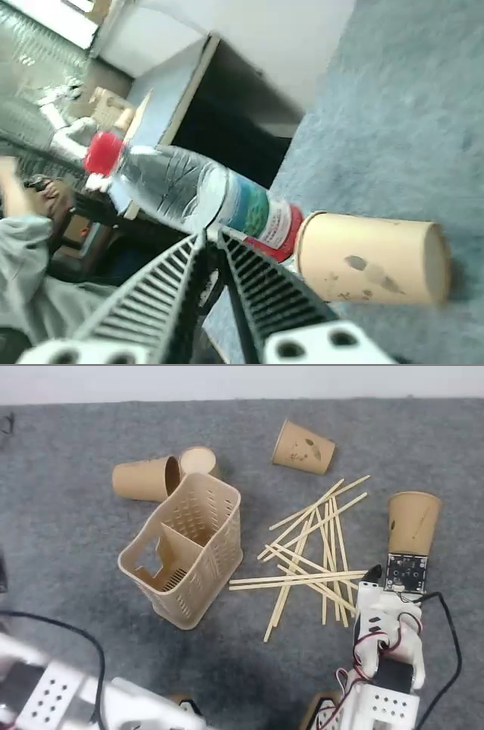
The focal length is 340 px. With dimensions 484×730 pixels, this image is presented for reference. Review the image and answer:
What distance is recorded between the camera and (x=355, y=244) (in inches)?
8.35

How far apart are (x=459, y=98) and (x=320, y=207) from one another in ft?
0.482

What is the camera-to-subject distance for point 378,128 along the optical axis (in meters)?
0.325

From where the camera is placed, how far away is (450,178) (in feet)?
0.828

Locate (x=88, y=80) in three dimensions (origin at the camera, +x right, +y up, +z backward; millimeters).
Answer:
(-843, 558, -1915)

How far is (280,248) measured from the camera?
291 millimetres

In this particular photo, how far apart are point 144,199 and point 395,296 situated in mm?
187

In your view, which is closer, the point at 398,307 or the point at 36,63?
the point at 398,307

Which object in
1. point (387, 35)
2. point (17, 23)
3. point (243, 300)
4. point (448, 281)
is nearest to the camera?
point (243, 300)

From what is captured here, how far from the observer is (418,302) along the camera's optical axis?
19.4cm

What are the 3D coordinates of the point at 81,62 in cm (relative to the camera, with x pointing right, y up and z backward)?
(-87.0, 65.1, -189.0)

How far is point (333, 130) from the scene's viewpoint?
371mm

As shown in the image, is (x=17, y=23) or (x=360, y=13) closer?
(x=360, y=13)

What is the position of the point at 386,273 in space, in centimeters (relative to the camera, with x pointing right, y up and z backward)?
(8.4, -5.3, -19.6)

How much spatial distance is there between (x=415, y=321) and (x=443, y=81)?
0.199 metres

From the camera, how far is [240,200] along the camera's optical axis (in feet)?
0.866

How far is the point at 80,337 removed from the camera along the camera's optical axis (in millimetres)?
81

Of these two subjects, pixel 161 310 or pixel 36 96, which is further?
pixel 36 96

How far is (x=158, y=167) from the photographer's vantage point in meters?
0.265

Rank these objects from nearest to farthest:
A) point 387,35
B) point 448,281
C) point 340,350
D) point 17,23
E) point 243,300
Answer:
point 340,350 → point 243,300 → point 448,281 → point 387,35 → point 17,23

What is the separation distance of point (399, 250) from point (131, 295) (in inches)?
6.13

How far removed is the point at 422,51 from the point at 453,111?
0.086m

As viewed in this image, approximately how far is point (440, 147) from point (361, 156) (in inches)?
2.78
